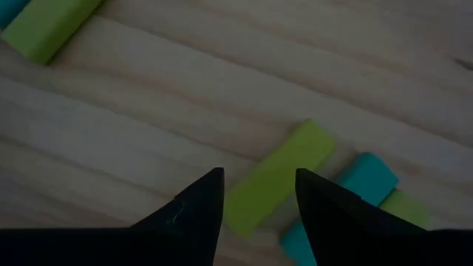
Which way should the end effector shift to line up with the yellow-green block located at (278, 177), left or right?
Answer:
right
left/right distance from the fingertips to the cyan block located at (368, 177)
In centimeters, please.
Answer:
right 6.2 cm
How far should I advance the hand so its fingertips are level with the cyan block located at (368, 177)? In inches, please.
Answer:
0.8 in
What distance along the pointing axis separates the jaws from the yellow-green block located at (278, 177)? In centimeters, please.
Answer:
2.5 cm
